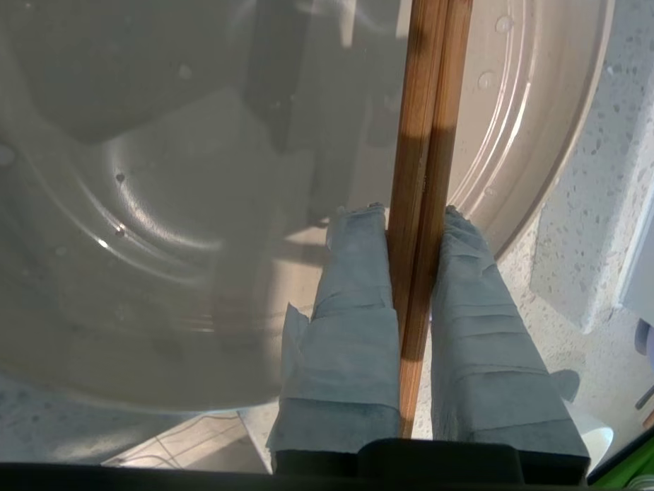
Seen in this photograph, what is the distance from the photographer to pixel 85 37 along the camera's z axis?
0.380 feet

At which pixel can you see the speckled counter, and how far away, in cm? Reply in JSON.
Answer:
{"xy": [588, 226], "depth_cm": 20.6}

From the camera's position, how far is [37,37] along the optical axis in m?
0.11

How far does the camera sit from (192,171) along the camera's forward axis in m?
0.14

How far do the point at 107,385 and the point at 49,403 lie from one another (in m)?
0.04

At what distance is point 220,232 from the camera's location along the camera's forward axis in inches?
6.26

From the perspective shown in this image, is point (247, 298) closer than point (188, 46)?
No

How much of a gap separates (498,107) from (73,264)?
157mm

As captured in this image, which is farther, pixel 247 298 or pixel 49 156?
pixel 247 298

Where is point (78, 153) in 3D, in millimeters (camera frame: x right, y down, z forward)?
(-67, -25, 128)

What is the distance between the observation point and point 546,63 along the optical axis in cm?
16.3

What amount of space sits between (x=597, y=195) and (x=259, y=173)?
5.87 inches

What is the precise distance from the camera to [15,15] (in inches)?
4.23

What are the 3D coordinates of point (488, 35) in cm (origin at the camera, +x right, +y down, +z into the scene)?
(5.9, -7.6, 16.1)

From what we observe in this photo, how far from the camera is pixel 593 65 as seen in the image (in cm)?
15.8

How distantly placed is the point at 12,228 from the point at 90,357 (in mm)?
44

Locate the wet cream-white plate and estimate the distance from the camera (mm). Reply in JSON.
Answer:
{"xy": [121, 205], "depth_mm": 140}

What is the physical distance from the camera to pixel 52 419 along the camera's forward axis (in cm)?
17.4
